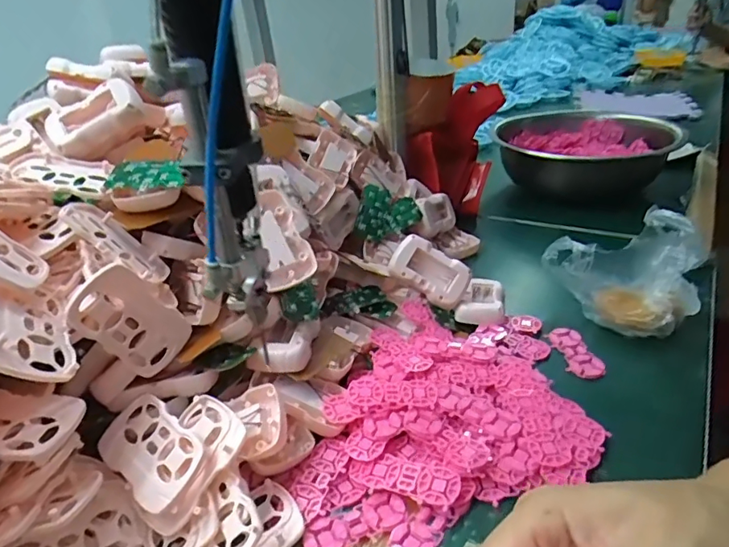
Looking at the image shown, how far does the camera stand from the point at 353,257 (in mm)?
635

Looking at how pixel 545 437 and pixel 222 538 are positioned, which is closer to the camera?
pixel 222 538

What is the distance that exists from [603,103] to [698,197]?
2.782 ft

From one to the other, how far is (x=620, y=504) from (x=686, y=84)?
86.73 inches

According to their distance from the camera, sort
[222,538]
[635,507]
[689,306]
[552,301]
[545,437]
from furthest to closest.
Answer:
[552,301]
[689,306]
[545,437]
[222,538]
[635,507]

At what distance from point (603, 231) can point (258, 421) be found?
602 mm

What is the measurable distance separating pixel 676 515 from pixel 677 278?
43.2 cm

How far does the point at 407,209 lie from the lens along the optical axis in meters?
0.669

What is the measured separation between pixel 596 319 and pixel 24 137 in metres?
0.601

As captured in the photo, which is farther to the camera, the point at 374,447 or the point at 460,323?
the point at 460,323

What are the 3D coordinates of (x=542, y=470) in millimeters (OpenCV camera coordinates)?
(135, 149, 386)

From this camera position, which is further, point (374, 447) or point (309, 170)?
point (309, 170)

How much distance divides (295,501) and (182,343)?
150 mm

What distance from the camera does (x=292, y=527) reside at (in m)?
0.357

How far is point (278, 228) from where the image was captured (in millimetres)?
446

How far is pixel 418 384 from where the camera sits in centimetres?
45.6

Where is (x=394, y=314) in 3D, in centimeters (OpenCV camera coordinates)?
(3.3, 4.5, 55.7)

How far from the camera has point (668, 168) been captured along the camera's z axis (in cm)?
98.8

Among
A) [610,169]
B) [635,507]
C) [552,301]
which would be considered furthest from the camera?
[610,169]

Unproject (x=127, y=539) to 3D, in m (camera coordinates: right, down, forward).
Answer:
(-0.164, 0.184, 0.352)

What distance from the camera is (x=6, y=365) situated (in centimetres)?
29.5

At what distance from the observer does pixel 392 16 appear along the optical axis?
1.999 feet

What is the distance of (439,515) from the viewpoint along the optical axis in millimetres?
366
